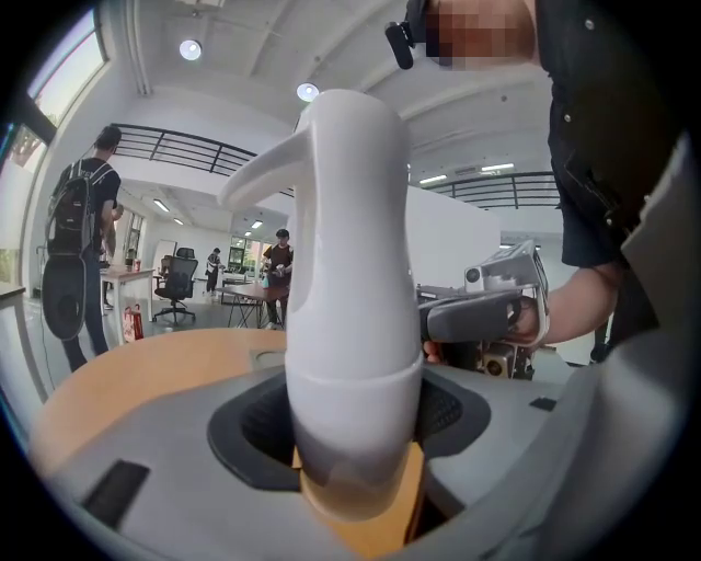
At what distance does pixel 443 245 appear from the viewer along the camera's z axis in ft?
9.29

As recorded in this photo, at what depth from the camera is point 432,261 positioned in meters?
2.95

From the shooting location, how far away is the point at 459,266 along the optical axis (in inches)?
101.59

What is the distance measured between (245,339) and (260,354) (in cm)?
36.9

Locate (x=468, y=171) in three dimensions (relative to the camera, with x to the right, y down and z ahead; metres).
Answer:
(6.145, -5.404, 6.602)

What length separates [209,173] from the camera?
3.51 metres

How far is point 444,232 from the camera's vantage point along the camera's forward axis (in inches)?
111.42

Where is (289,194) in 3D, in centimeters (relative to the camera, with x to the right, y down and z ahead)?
(-213.5, -290.2, 535.4)

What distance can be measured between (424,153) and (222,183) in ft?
28.82

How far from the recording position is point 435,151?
640.1 cm

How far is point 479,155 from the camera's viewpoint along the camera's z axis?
18.100 feet

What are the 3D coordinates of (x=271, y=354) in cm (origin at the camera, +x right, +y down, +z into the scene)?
(-30.6, 30.8, 57.2)

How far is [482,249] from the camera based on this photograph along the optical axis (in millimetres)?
2335

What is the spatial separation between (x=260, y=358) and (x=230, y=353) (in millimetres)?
277

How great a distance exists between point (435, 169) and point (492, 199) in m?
5.19

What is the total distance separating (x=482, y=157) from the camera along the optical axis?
18.169 ft
